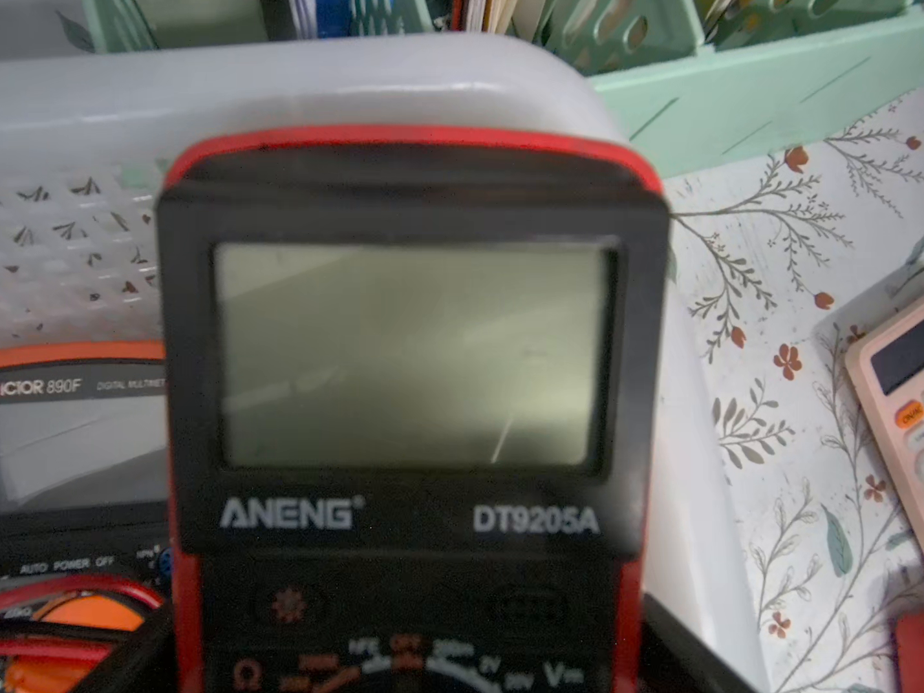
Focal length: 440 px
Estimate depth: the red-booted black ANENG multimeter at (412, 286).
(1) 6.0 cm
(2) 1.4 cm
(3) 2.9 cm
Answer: (1)
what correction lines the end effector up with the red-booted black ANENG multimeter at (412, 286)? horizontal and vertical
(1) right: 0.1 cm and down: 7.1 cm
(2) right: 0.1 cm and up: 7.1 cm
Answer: (2)
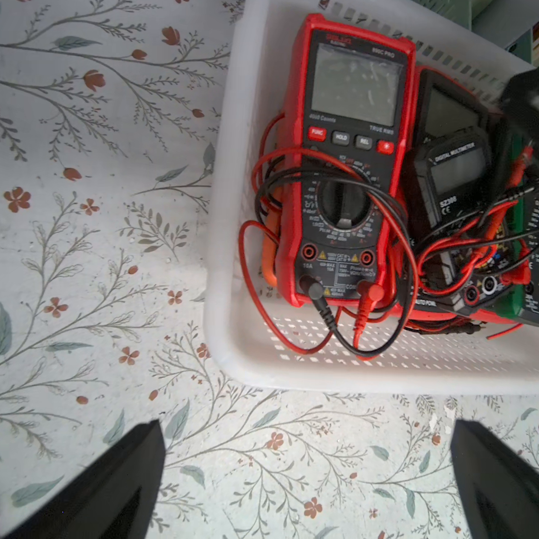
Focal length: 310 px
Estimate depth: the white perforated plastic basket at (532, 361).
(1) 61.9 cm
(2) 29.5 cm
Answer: (2)
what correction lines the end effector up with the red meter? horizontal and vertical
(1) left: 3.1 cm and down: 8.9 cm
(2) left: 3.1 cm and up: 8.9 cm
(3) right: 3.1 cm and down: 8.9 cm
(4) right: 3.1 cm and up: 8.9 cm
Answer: (4)
